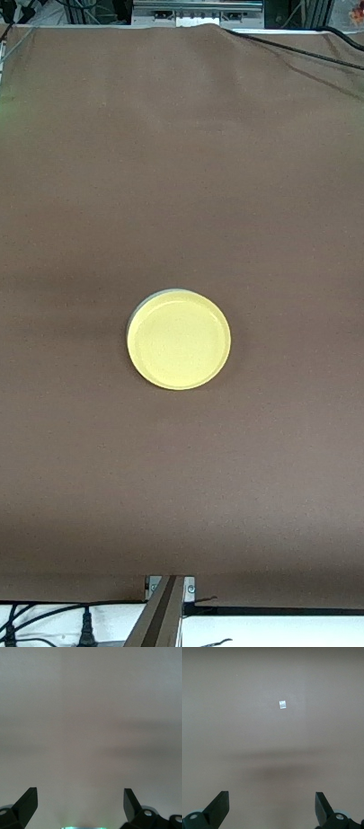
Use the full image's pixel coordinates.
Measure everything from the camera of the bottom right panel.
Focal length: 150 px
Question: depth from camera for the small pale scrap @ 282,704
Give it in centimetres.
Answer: roughly 58.2 centimetres

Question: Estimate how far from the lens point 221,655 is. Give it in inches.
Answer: roughly 22.5 inches

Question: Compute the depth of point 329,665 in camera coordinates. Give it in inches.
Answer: roughly 21.9 inches

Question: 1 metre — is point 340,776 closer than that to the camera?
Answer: yes

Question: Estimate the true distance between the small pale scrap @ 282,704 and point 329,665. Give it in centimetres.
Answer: roughly 23.5 centimetres

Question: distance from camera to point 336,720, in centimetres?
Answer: roughly 57.9 centimetres

